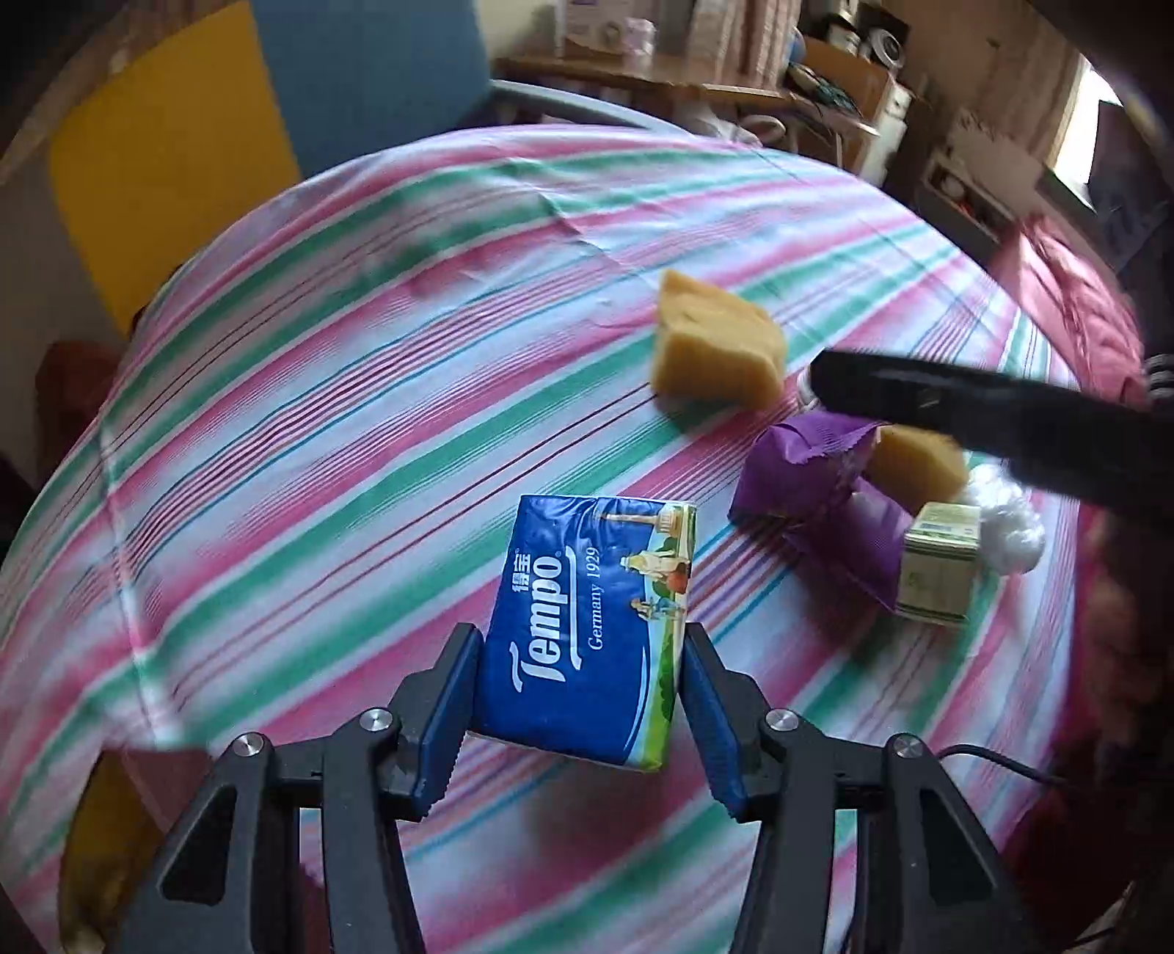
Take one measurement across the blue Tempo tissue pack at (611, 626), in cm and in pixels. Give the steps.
True size ≈ 4.6 cm
Opposite edges: (493, 606), (681, 639)
Size in pixels = √((681 - 493)² + (639 - 606)²) = 191 px
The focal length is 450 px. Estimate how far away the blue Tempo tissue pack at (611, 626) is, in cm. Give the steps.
Depth = focal length × true size / size in pixels = 450 × 4.6 / 191 = 10.8 cm
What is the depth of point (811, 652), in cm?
16.0
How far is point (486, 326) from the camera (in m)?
0.225
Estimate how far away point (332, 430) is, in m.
0.193
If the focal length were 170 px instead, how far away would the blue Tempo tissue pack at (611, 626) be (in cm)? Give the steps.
Depth = focal length × true size / size in pixels = 170 × 4.6 / 191 = 4.1 cm
